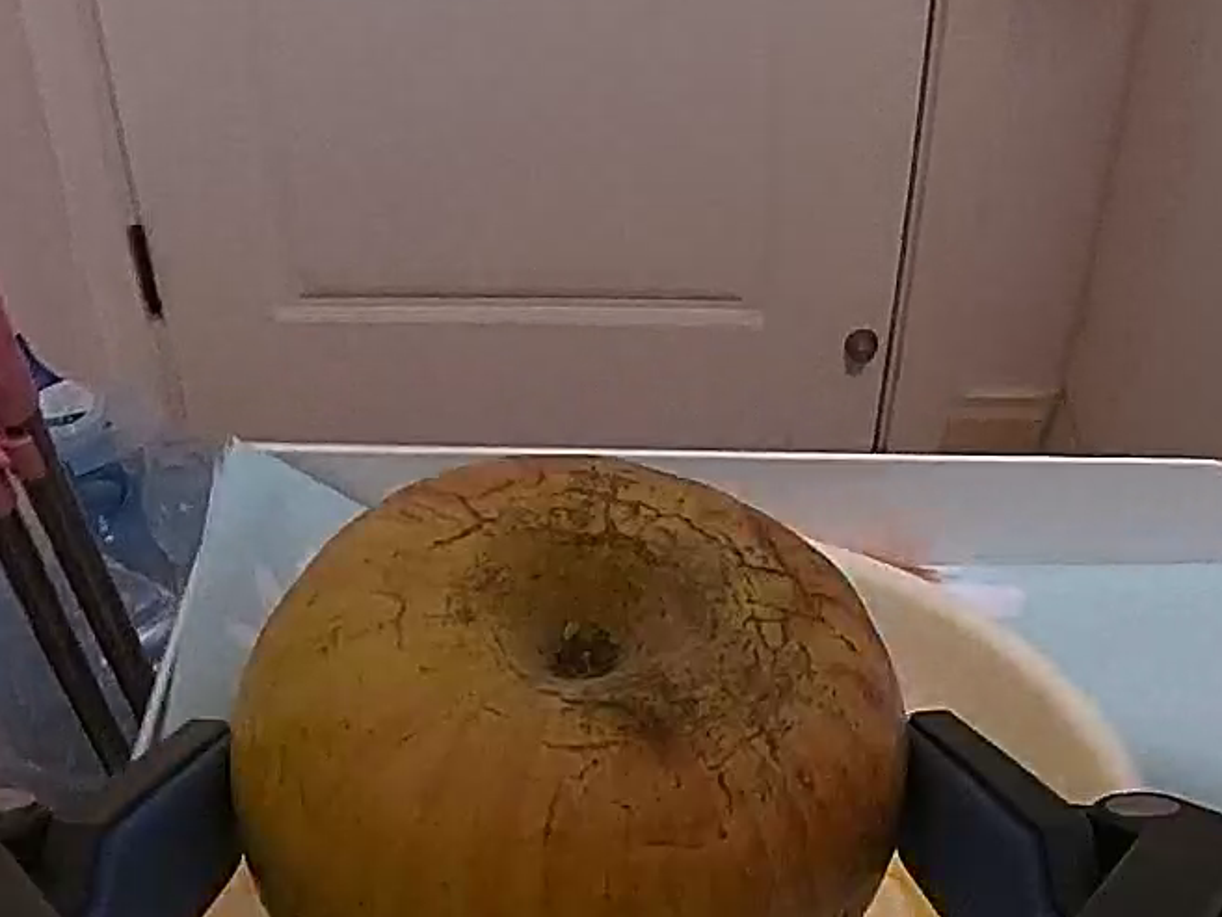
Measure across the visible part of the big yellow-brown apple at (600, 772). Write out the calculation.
Actual size: about 6.5 cm
Endpoints: (233, 772), (903, 772)
Size in the image = 903 - 233 = 670 px
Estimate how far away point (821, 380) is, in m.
1.450
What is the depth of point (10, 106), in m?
1.174
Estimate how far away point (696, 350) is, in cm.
143.1
